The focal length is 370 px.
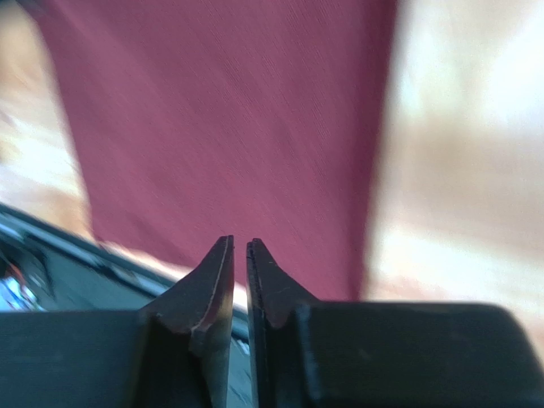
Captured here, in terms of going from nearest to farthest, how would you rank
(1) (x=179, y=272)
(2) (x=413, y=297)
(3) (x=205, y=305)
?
(3) (x=205, y=305)
(2) (x=413, y=297)
(1) (x=179, y=272)

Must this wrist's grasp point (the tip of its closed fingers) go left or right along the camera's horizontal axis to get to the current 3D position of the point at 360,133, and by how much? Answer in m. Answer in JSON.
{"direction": "right", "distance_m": 0.058}

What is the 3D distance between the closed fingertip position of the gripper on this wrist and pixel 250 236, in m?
0.104

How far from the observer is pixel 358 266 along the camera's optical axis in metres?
0.221

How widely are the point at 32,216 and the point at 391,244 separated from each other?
15.57 inches

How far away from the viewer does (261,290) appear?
3.55 inches

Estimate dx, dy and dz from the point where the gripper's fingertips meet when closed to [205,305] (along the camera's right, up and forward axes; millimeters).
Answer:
(-1, -6, -69)

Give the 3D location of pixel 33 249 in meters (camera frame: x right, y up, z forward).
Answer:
(-0.298, -0.056, 0.430)

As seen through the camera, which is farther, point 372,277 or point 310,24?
point 372,277

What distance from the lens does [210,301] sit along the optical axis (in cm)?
8.3

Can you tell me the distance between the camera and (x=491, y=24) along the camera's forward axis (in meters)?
0.148

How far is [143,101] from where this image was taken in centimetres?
24.8

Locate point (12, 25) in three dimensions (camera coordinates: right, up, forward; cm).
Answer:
(-21.5, 14.8, 28.1)

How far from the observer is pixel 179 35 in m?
0.213

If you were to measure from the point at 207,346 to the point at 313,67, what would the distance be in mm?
155

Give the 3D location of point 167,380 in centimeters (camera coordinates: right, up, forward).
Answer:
(-1.5, -2.5, 5.0)

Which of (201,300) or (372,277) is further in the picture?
(372,277)

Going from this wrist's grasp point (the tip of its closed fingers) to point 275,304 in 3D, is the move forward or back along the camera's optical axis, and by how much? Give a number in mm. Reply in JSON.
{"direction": "back", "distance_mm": 68}

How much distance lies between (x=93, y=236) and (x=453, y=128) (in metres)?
0.324

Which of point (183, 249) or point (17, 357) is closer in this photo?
point (17, 357)

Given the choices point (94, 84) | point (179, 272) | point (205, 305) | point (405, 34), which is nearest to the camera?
point (205, 305)

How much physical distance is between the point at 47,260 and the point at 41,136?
176mm

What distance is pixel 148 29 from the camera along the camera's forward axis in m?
0.222

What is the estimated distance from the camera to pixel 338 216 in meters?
0.214

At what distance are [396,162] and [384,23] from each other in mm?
64

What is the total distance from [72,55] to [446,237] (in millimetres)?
281

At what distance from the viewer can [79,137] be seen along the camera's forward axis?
0.299 meters
